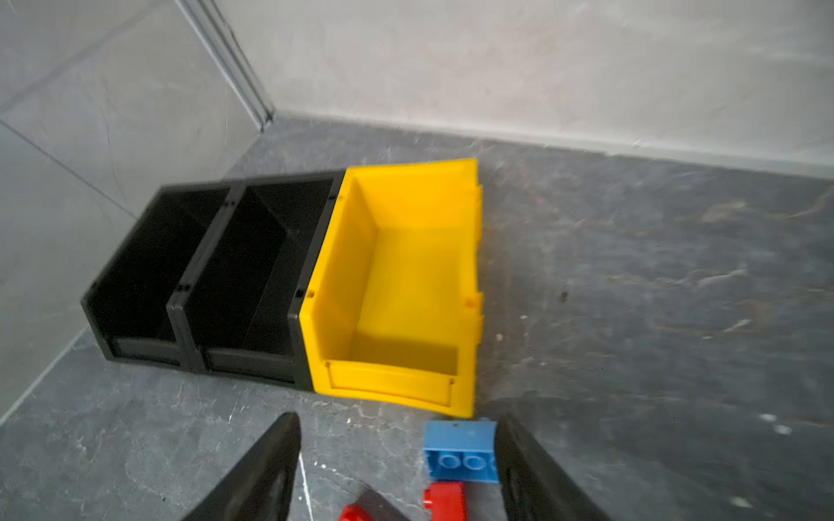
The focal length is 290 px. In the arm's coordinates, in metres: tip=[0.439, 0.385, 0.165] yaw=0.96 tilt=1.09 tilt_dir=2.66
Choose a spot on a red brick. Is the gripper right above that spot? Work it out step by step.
Red brick: pixel (444, 500)
Going straight down, the gripper lands at: (438, 451)
Offset right in the image ≈ 0.002 m
Offset up in the image ≈ -0.023 m
Image right, in the arm's axes = (cos(yaw), sin(yaw)) = (cos(0.96), sin(0.96)) = (0.574, 0.819)
Image up, in the arm's axes = (-sin(yaw), cos(yaw)) = (-0.819, 0.574)
Move = offset right * image right + offset up * image up = 0.002 * (0.574, 0.819) + (-0.023) * (-0.819, 0.574) = (0.020, -0.012) m
New position = tip + move = (0.439, 0.385) + (0.020, -0.012) = (0.459, 0.373) m
Length of the move = sqrt(0.020^2 + (-0.012)^2) = 0.023 m
Lined up (within 0.02 m)? 0.023 >= 0.02, so no
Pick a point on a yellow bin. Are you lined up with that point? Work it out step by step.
Yellow bin: pixel (311, 316)
Going straight down, the gripper lands at: (438, 451)
Offset right in the image ≈ -0.080 m
Offset up in the image ≈ 0.078 m
Image right, in the arm's axes = (cos(yaw), sin(yaw)) = (cos(0.96), sin(0.96)) = (0.574, 0.819)
Image up, in the arm's axes = (-sin(yaw), cos(yaw)) = (-0.819, 0.574)
Move = offset right * image right + offset up * image up = -0.080 * (0.574, 0.819) + 0.078 * (-0.819, 0.574) = (-0.110, -0.021) m
New position = tip + move = (0.439, 0.385) + (-0.110, -0.021) = (0.329, 0.364) m
Length of the move = sqrt((-0.110)^2 + (-0.021)^2) = 0.112 m
Lined up (within 0.02 m)? 0.112 >= 0.02, so no
